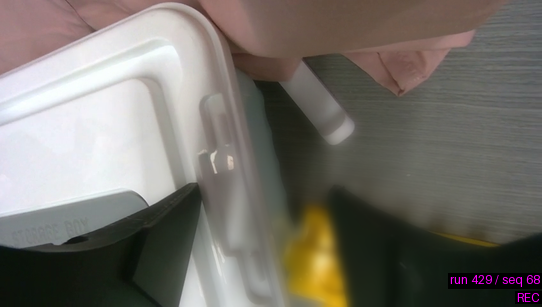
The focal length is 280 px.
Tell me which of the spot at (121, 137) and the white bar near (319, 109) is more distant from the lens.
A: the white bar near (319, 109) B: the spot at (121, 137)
A
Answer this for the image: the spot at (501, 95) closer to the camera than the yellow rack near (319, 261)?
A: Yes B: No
B
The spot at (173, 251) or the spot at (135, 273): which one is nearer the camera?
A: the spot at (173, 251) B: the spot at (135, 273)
B
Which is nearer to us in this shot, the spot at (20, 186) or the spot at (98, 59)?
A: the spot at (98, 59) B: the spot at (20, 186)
A
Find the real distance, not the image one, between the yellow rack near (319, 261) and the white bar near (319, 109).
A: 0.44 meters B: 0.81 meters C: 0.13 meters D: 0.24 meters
C
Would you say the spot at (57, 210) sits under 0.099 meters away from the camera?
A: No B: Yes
A
